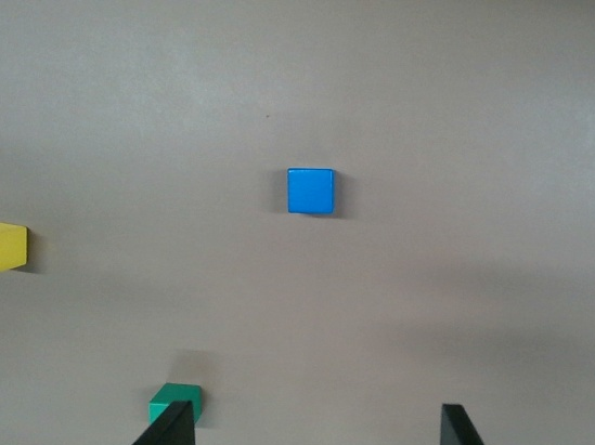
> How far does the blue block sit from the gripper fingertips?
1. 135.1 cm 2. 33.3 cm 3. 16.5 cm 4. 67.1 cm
2. 33.3 cm
